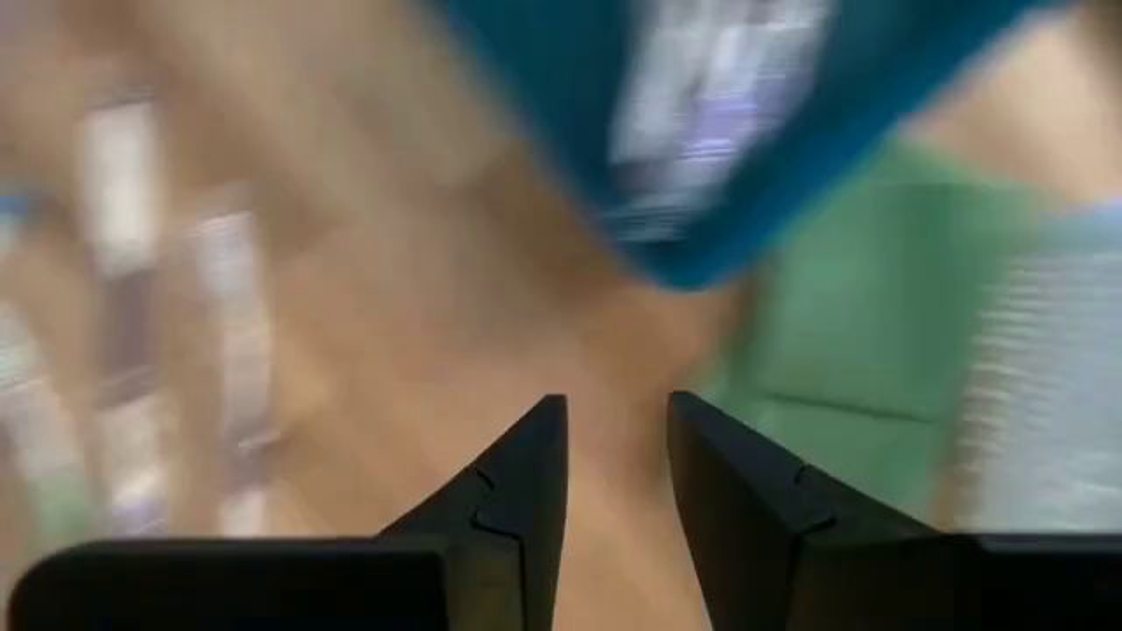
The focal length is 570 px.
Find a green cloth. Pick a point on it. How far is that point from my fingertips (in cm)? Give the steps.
Where the fingertips would meet: pixel (626, 412), depth ≈ 10.9 cm
Green cloth: pixel (838, 370), depth ≈ 22.7 cm
Ahead = object depth − fingertip depth = 22.7 − 10.9 = 11.8 cm
Right of the fingertips ≈ 9.6 cm
Down from the fingertips ≈ 0.3 cm
Distance = √(ahead² + right² + down²) = √(11.8² + 9.6² + 0.3²) = 15.2 cm
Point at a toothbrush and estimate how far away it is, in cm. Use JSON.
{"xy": [118, 128], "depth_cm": 20.9}
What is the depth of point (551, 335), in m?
0.227
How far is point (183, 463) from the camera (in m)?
0.217
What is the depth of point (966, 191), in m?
0.230
